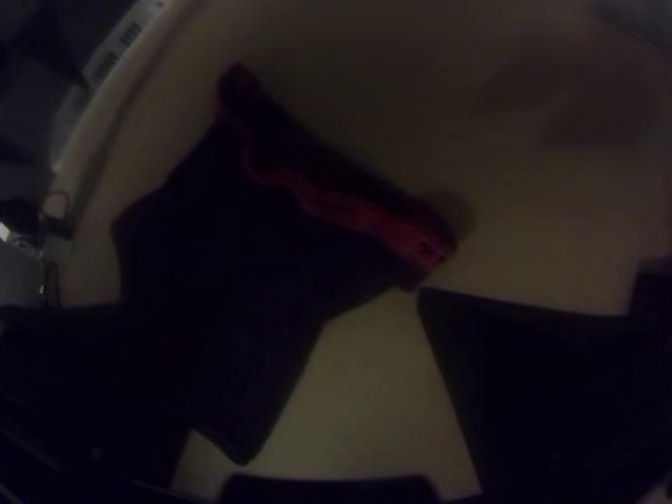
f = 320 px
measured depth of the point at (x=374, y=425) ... 21 centimetres
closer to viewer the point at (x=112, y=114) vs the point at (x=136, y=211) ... the point at (x=136, y=211)
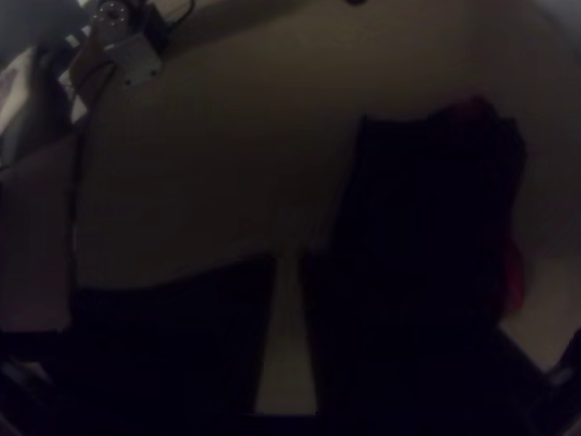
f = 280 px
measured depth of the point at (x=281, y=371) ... 20 centimetres
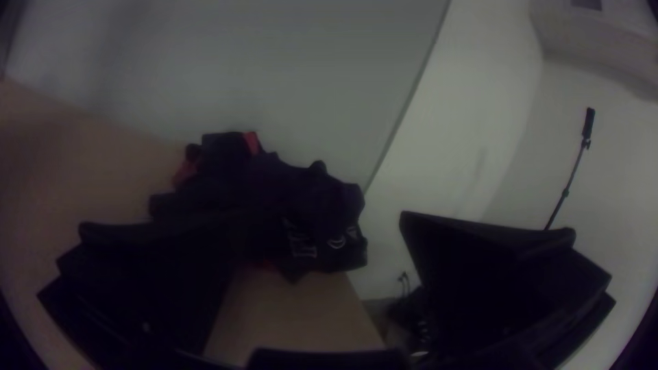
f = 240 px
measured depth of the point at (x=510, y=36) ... 84 centimetres
